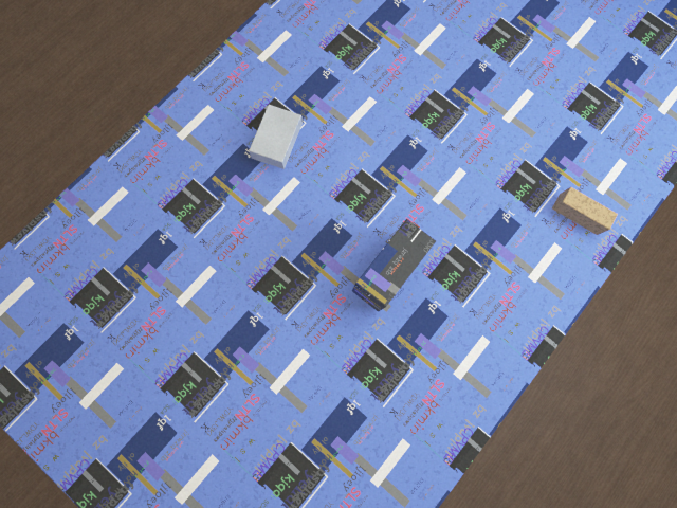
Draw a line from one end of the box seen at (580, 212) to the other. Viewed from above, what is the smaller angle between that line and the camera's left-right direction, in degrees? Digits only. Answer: 32
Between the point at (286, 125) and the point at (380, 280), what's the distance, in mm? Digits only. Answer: 237
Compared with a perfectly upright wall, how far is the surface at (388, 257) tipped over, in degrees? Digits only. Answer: 90
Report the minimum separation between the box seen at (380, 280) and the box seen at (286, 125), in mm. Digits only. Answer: 165
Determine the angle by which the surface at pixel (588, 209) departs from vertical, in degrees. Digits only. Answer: 89
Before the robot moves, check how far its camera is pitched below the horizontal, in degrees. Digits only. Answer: 78
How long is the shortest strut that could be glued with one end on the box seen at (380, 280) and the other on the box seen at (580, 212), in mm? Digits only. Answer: 180
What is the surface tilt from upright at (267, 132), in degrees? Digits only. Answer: 90
